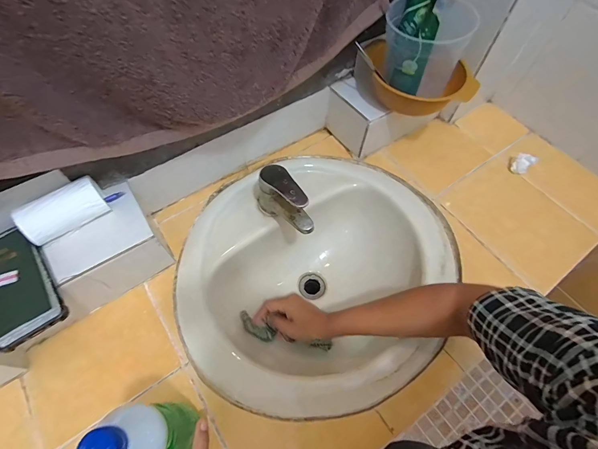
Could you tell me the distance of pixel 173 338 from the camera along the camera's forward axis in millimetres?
508

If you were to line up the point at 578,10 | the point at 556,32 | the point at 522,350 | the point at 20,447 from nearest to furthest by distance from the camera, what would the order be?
the point at 522,350, the point at 20,447, the point at 578,10, the point at 556,32

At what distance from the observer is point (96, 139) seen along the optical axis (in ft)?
1.264

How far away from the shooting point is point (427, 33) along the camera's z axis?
0.477 metres

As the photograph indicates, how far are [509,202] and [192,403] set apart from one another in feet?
2.207

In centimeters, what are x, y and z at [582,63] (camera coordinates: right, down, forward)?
(59.2, -33.5, 67.0)

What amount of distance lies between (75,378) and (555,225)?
0.877 meters

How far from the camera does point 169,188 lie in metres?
0.621

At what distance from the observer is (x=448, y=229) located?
62.3 cm

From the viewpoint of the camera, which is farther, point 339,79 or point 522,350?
point 339,79

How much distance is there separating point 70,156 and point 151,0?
0.208 m

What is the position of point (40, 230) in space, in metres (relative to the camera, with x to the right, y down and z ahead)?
(-0.348, 0.008, 0.432)

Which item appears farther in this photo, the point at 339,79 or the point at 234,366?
the point at 339,79

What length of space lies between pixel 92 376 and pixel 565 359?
0.574m

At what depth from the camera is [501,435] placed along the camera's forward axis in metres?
0.268

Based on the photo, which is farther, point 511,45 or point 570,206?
point 511,45

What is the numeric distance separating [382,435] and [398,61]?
582 mm

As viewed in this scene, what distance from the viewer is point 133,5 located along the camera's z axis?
302mm

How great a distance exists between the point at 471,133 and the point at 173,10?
661mm

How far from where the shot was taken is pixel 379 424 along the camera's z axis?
45.4 centimetres

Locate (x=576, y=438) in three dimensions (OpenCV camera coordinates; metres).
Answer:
(0.178, 0.137, 0.206)

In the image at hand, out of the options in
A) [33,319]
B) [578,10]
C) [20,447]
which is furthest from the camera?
[578,10]

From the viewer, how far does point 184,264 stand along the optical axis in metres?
0.564
